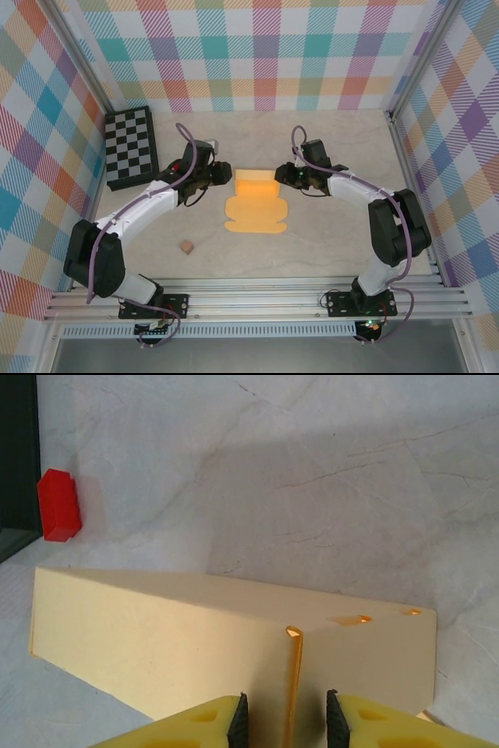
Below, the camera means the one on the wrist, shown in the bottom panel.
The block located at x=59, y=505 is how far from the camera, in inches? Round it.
14

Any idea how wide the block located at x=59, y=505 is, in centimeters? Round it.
4

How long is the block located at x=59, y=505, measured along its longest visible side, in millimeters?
70

